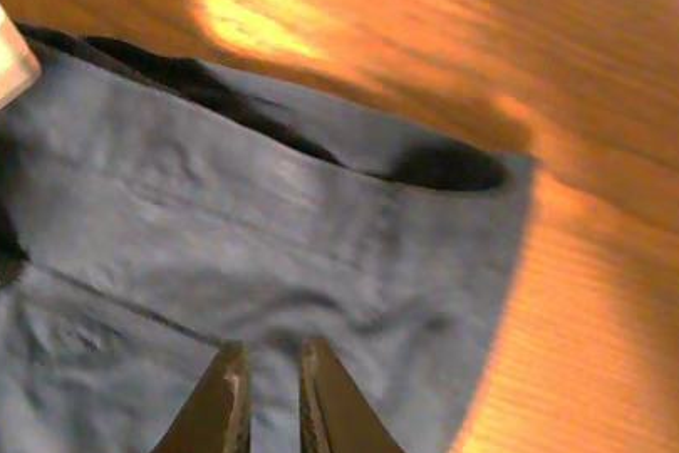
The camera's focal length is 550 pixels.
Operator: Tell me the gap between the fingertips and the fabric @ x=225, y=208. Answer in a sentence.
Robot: I estimate 6.4 in.
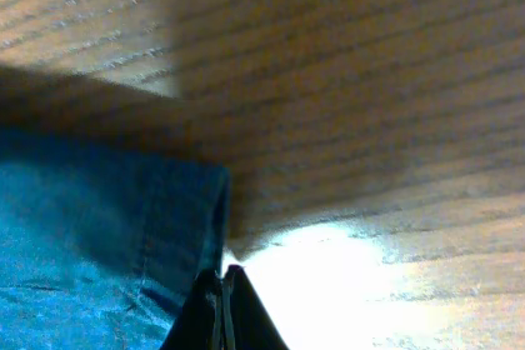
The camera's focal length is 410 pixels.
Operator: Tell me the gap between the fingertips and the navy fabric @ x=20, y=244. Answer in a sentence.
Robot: I estimate 2.1 in.
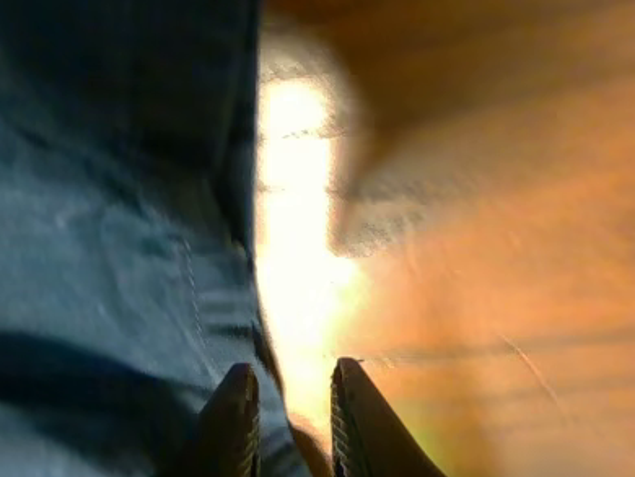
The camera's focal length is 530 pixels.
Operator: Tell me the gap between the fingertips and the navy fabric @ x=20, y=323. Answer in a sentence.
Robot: I estimate 2.5 in.
